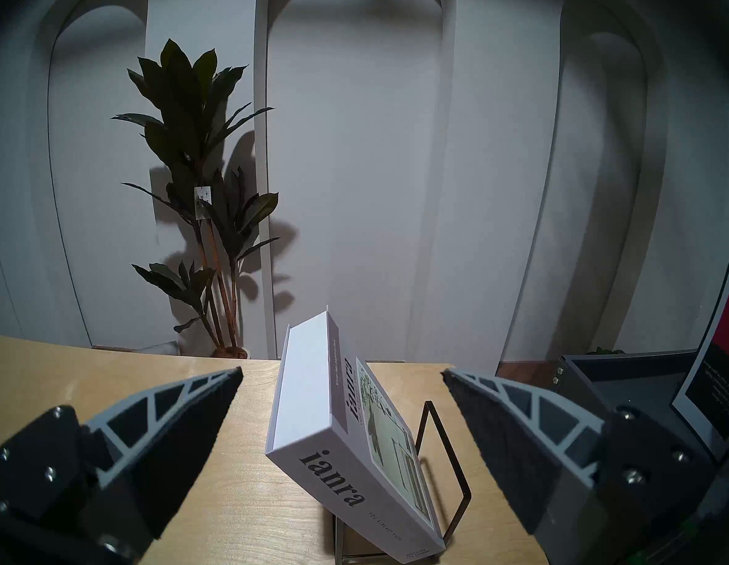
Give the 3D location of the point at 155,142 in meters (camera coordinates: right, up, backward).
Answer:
(-0.707, 0.481, -0.903)

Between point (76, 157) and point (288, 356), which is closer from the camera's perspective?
point (288, 356)

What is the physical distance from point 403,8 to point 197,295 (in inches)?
61.26

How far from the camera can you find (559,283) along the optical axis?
67.90 inches

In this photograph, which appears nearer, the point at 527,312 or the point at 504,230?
the point at 504,230

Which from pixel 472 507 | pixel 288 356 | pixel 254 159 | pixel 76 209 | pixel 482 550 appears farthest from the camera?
pixel 76 209

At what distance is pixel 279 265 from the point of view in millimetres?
1595

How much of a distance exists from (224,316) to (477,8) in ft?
5.827

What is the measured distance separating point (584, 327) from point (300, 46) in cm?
228.2

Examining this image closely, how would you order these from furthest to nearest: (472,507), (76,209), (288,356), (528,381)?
(528,381) > (76,209) > (472,507) > (288,356)

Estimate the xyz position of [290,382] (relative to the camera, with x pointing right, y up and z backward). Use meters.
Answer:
(-0.055, -0.075, -0.218)

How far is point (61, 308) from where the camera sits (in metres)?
1.441

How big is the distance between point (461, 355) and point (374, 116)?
51.44 inches

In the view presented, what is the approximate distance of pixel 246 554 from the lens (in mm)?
271

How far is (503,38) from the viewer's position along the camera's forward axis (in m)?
1.086

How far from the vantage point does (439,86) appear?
1311 millimetres

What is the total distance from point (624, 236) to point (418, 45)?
1.597 meters

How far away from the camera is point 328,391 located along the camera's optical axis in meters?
0.190

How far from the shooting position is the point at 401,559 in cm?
24.4

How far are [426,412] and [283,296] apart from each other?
1427 mm

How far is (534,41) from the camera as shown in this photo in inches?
42.86

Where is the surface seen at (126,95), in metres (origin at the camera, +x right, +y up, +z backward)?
(-1.162, 0.929, -1.200)

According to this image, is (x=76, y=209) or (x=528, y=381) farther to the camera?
(x=528, y=381)
